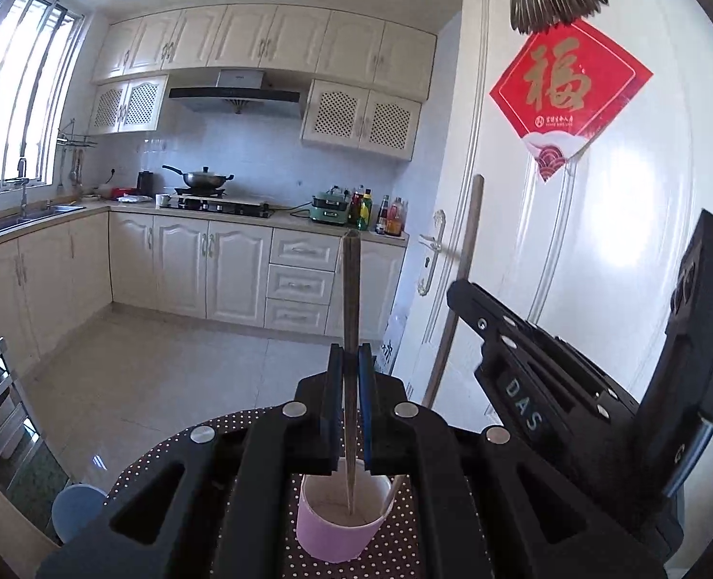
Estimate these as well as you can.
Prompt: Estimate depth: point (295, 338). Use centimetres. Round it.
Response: Approximately 189 cm.

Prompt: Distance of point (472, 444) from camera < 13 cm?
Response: Yes.

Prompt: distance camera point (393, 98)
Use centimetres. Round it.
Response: It's 165 cm away.

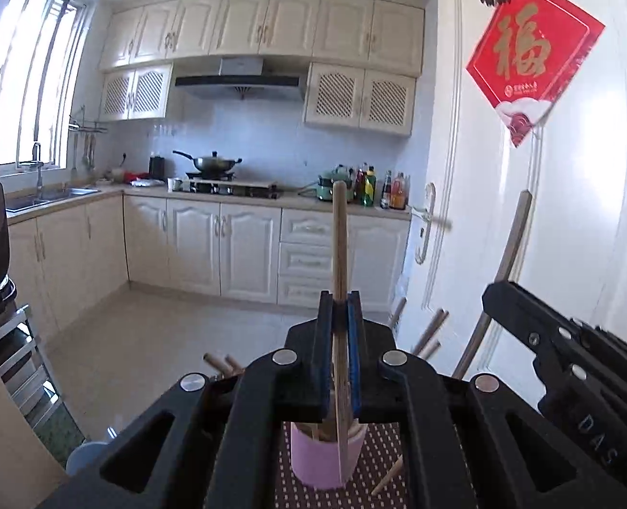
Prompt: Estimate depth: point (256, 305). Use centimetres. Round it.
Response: Approximately 199 cm.

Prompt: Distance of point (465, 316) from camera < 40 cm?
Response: No.

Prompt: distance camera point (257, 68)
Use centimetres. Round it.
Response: It's 167 cm away.

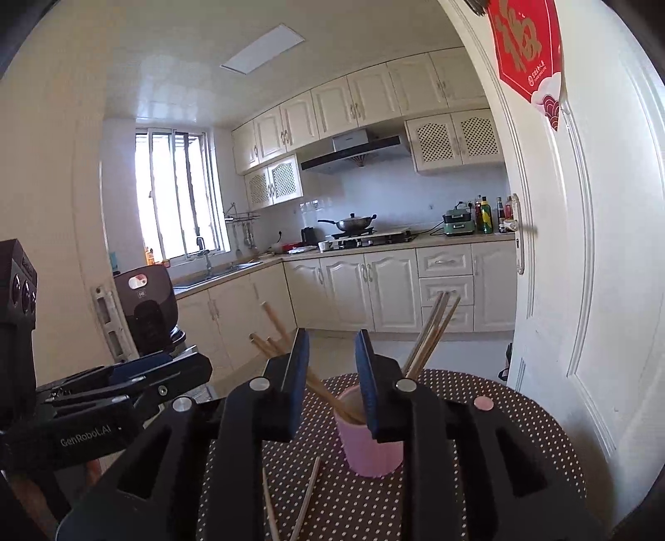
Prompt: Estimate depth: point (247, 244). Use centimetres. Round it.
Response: Approximately 264 cm.

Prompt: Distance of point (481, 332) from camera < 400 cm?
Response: Yes.

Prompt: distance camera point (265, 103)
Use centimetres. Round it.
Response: It's 202 cm away.

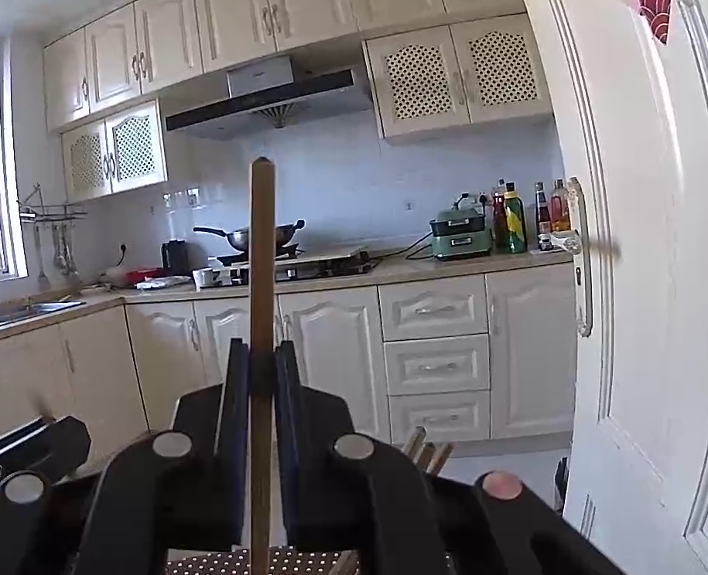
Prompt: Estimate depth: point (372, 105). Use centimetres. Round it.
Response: Approximately 197 cm.

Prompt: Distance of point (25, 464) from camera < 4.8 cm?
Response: No.

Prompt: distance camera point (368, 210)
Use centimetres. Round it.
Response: It's 220 cm away.

